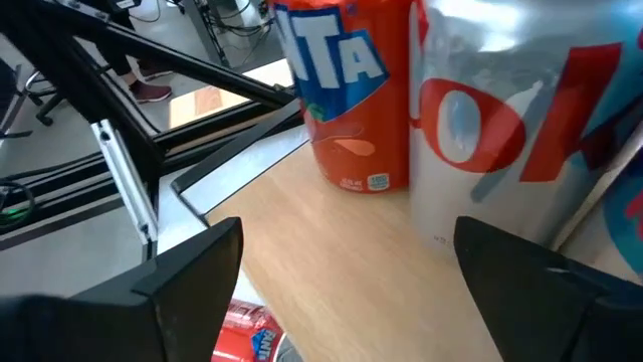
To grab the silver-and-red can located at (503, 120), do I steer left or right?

Right.

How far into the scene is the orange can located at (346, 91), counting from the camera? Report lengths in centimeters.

Depth: 12.6 cm.

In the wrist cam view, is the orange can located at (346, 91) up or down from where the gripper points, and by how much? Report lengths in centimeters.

4.3 cm up relative to the gripper axis.

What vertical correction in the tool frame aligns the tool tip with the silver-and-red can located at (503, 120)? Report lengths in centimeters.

Looks like 4.1 cm up.

